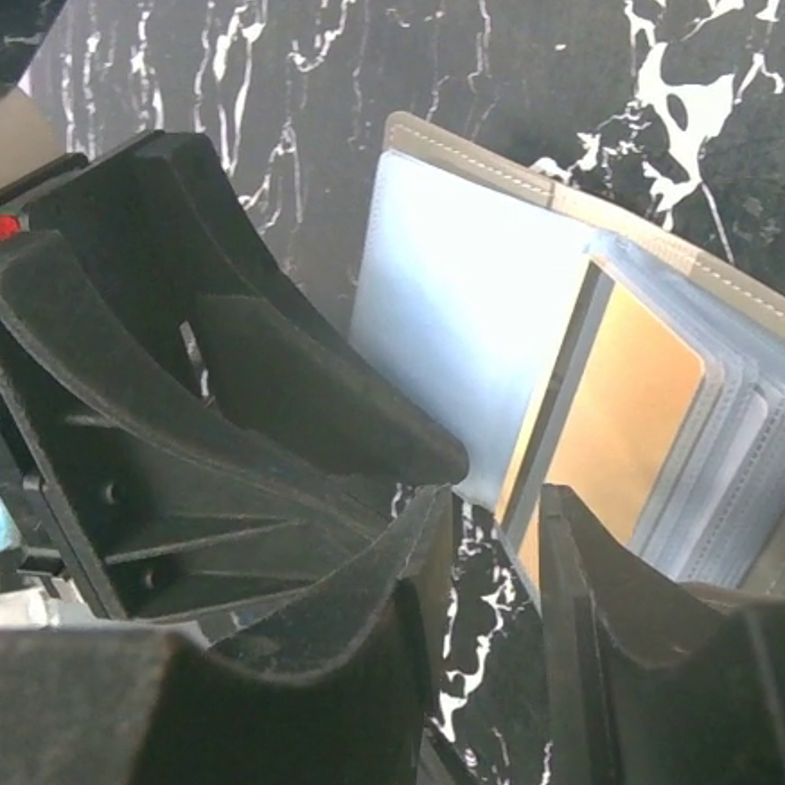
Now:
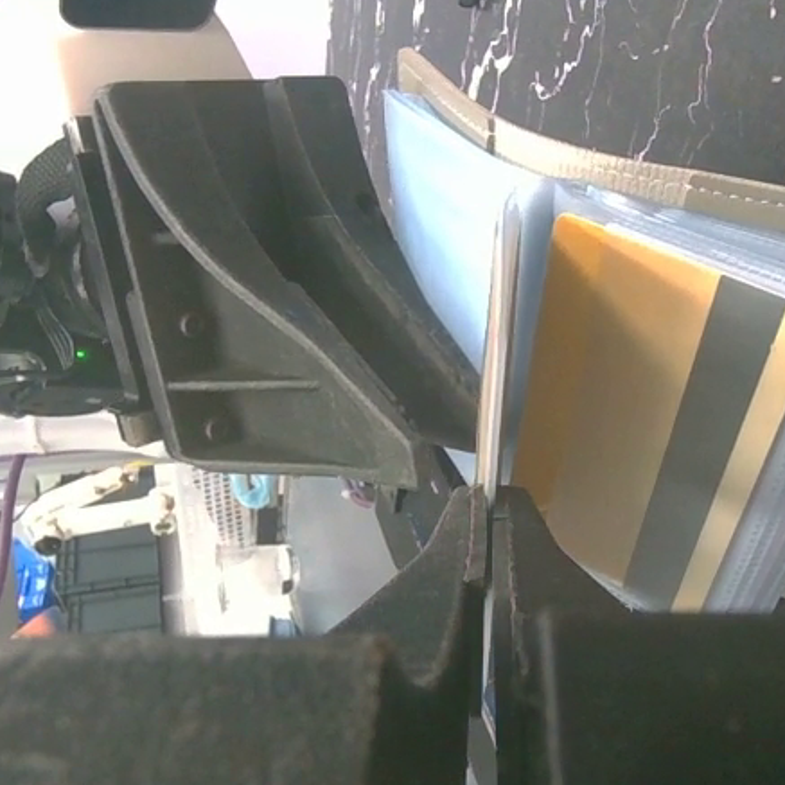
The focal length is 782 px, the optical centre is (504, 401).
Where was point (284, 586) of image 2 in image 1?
hidden
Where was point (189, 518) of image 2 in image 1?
out of view
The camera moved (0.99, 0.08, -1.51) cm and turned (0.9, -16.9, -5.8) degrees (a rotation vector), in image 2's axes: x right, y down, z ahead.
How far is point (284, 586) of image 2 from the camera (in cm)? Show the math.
Same point in image 1: hidden, so can't triangulate
Depth by eye ≈ 104.9 cm
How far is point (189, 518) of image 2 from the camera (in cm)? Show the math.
Same point in image 1: out of view, so can't triangulate
Depth by eye ≈ 113.2 cm
